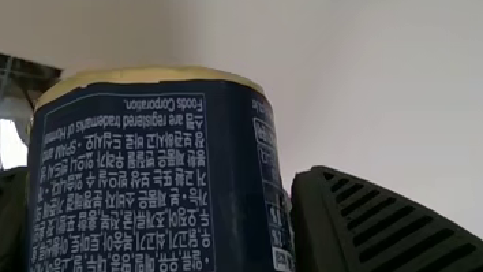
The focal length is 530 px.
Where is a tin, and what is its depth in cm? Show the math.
Position in the image: (146, 192)
Edges: (26, 233), (288, 216)
Size in pixels = √((288 − 26)² + (233 − 216)²) = 263 px
Real size ≈ 5.0 cm
Depth = focal length × real size / size in pixels = 530 × 5.0 / 263 = 10.1 cm
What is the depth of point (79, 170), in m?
0.097
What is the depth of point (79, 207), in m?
0.094
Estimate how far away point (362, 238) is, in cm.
9.5
